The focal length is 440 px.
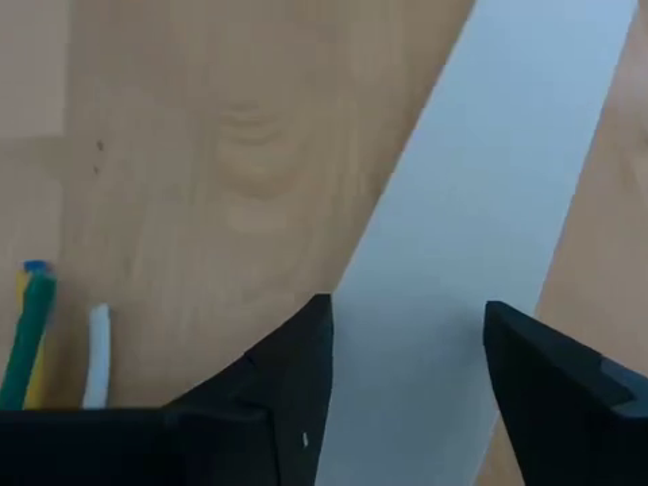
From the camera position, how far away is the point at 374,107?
124mm

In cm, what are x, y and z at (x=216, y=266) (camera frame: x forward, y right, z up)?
(11.3, -2.7, -0.6)

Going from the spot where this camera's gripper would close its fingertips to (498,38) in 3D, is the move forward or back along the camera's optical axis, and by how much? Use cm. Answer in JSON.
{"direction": "forward", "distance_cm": 2.3}

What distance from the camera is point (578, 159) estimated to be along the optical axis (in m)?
0.121

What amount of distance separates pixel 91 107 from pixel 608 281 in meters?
0.149

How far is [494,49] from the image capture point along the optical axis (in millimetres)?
129

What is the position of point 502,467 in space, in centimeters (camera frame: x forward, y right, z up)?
(10.6, 4.5, -5.7)

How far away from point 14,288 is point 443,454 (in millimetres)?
113

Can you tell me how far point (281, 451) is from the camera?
65mm

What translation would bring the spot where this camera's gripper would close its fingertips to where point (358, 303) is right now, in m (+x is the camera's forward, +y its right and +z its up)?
(0.005, -0.011, 0.003)

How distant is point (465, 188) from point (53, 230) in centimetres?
10.8

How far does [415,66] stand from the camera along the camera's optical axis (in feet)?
0.418

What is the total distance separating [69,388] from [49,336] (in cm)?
1.3

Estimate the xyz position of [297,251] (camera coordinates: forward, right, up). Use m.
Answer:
(0.114, -0.006, -0.002)

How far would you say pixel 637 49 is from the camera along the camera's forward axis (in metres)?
0.128

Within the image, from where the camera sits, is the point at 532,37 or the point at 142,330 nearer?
the point at 142,330

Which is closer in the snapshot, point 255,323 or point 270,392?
point 270,392

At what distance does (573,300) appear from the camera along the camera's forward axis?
11.2cm

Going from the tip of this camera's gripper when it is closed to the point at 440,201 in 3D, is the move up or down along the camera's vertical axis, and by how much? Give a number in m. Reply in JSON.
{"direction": "up", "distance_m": 0.030}

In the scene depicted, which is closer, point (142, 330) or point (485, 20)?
point (142, 330)

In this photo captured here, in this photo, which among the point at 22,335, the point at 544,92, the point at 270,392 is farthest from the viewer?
the point at 544,92

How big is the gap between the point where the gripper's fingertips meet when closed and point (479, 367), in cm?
2.4

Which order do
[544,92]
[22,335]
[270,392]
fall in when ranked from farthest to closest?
[544,92] → [22,335] → [270,392]

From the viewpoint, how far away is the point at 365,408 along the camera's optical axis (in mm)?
107

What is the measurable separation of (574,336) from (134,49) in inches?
5.72

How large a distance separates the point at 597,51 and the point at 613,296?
0.252 feet

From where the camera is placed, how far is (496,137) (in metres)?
0.123
